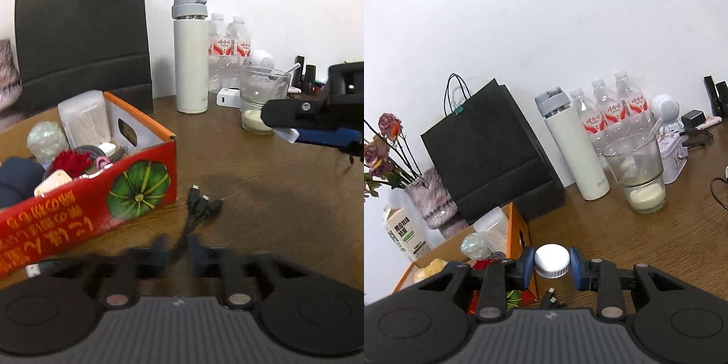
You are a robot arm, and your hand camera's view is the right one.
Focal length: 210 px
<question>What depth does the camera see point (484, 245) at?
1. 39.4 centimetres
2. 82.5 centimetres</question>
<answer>1. 39.4 centimetres</answer>
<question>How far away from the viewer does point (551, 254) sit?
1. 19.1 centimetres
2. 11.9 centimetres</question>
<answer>2. 11.9 centimetres</answer>
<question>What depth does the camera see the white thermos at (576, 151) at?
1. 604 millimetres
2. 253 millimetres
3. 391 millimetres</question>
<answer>3. 391 millimetres</answer>
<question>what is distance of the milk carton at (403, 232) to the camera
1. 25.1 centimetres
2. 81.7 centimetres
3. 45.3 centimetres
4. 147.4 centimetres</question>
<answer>3. 45.3 centimetres</answer>
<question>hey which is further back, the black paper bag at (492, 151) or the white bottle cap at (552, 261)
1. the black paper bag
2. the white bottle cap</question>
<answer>1. the black paper bag</answer>
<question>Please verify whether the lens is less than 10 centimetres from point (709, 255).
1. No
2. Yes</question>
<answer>1. No</answer>
